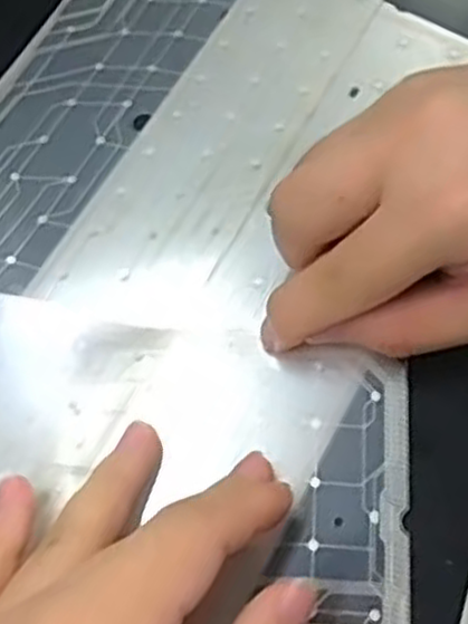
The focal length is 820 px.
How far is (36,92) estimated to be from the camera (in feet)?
1.024

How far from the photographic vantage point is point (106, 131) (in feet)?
1.002

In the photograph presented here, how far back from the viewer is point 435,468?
0.256m

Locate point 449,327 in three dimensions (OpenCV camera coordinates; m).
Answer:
(0.065, 0.005, 0.245)

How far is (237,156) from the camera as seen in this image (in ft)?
0.989

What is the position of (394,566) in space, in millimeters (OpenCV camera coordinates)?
(48, 77, 246)

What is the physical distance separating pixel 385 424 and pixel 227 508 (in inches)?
2.89

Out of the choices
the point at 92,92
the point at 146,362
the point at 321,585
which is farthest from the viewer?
the point at 92,92

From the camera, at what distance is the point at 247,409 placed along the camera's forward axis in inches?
10.39

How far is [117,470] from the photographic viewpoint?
0.782 ft

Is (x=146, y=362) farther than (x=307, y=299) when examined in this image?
Yes

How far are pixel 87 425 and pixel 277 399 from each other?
6.1 cm

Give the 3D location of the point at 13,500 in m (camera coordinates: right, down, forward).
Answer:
(-0.063, 0.054, 0.237)

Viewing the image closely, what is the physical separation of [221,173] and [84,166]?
50 millimetres

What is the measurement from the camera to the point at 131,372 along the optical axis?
0.270m

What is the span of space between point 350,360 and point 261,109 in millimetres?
104

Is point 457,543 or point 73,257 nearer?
point 457,543

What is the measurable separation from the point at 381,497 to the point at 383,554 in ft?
0.056

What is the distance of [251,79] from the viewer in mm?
310

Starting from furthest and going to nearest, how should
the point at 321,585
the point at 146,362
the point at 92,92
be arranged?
the point at 92,92
the point at 146,362
the point at 321,585

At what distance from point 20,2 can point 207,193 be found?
0.424 ft

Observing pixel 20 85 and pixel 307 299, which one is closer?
pixel 307 299

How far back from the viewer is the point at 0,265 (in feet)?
0.933
